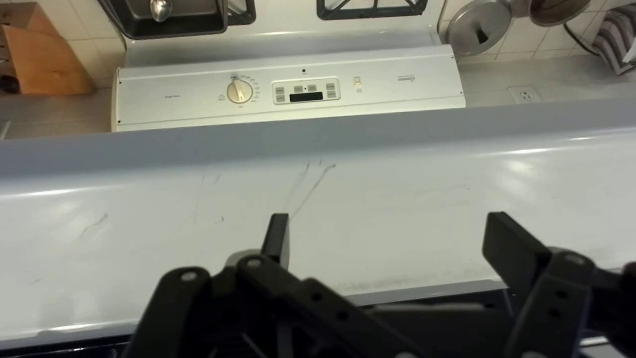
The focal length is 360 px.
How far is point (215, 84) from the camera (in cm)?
80.3
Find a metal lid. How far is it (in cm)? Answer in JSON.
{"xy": [477, 30], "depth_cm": 92.2}
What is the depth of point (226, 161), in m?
0.233
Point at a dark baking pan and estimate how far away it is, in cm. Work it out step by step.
Position in the image: (174, 25)
Opposite edges: (111, 20), (228, 20)
Span in the image = 228 − 111 = 117 px
True span ≈ 23.3 cm
Distance from the camera = focal length × true span / span in the image = 360 × 23.3 / 117 = 71.7 cm
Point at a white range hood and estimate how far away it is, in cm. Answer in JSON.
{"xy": [397, 194], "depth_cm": 26.3}
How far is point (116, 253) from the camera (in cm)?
26.5
